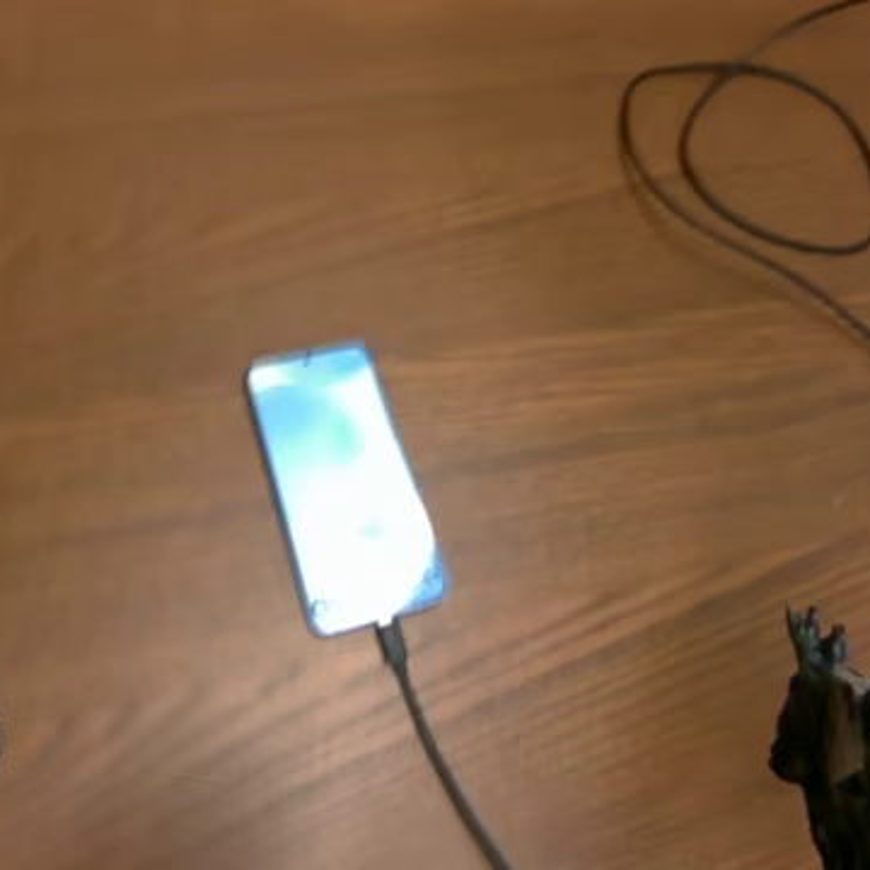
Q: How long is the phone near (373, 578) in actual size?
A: 0.159 m
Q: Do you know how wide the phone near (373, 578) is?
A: 0.075 m
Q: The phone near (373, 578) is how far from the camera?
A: 0.416 m
